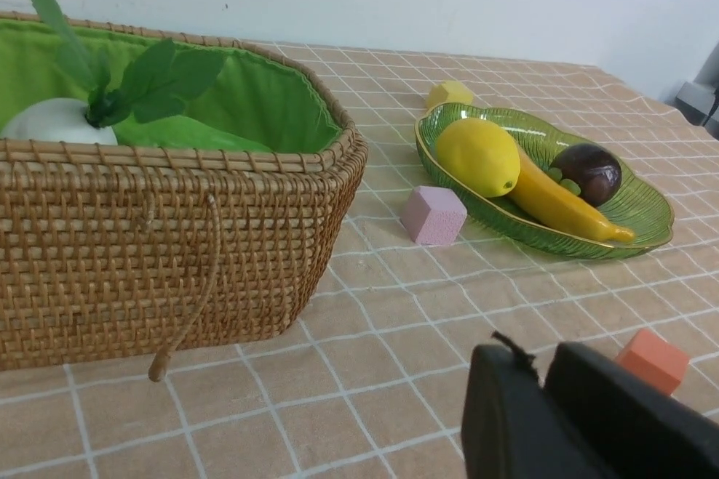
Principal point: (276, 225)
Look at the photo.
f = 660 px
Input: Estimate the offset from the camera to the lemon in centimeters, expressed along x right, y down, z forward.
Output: (17.3, -6.9, 57.9)
